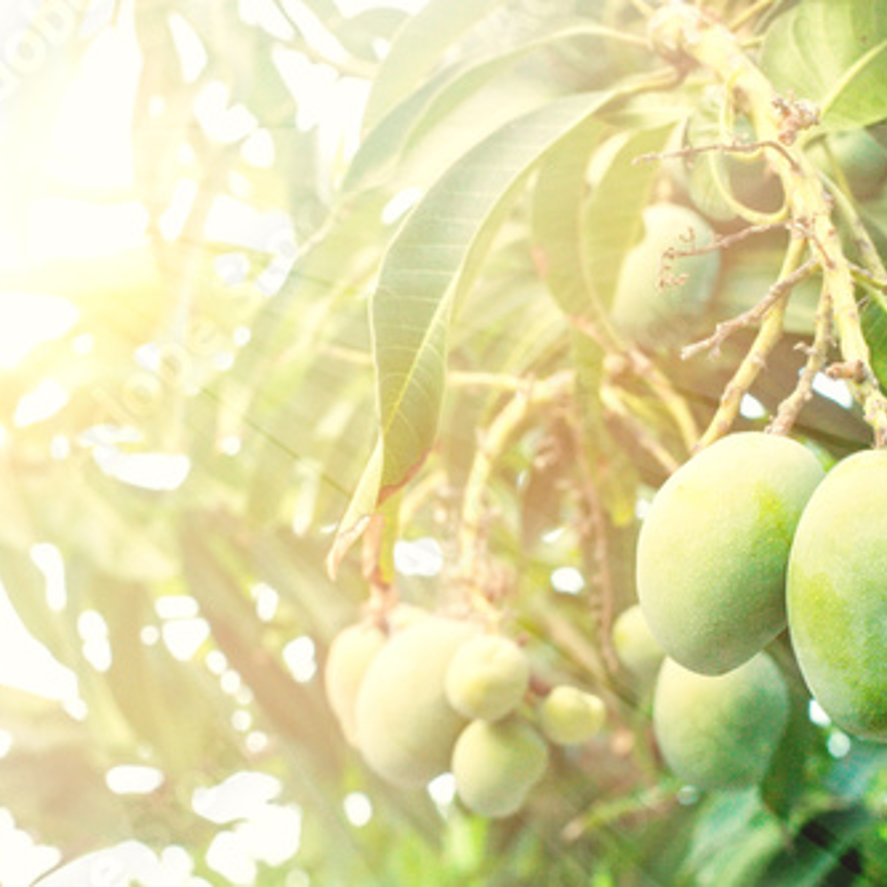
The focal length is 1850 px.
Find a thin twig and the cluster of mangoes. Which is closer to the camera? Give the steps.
Thin twig: at (757, 347), depth ≈ 67.1 cm
Cluster of mangoes: at (872, 568), depth ≈ 59.4 cm
Compare the depths: 59.4 < 67.1
Closer: cluster of mangoes
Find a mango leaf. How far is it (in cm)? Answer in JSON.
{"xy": [438, 289], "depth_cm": 74.3}
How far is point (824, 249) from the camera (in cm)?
65.2
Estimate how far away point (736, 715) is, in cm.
89.3
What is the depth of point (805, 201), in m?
0.67
